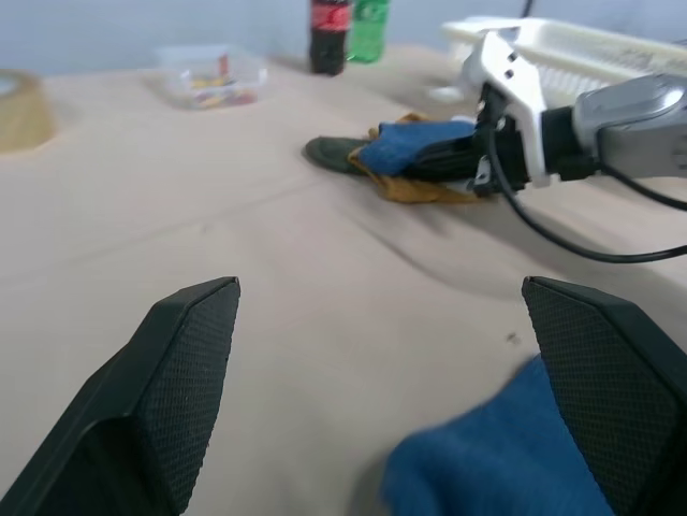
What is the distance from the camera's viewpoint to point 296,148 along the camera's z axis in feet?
1.383

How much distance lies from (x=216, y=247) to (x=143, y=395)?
0.235 meters

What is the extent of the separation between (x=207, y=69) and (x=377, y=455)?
0.535m

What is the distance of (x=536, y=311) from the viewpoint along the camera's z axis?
0.098 m

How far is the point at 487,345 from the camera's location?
231mm

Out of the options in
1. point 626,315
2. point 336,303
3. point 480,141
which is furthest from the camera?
point 480,141

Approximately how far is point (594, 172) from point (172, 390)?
1.014 feet

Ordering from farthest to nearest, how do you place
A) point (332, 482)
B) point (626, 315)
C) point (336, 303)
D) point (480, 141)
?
point (480, 141) > point (336, 303) > point (332, 482) > point (626, 315)

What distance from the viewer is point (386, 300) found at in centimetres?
25.3

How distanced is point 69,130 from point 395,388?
42.7cm

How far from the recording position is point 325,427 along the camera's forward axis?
0.183 metres

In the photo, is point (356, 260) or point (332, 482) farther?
point (356, 260)

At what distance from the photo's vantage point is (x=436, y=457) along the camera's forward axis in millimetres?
156

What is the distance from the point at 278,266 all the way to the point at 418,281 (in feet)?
0.296

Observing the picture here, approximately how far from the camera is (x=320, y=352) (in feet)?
0.712

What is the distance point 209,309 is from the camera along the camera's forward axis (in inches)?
3.31

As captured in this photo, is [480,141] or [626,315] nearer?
[626,315]

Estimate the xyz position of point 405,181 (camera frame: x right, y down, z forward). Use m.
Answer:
(0.051, -0.073, 0.372)

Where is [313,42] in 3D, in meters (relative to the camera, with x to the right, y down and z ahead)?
(-0.048, -0.322, 0.605)

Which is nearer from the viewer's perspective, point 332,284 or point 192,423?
point 192,423

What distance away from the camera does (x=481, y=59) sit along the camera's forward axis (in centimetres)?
27.7

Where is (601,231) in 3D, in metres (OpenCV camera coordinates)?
(0.205, -0.026, 0.337)

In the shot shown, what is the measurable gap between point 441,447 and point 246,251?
0.179 m
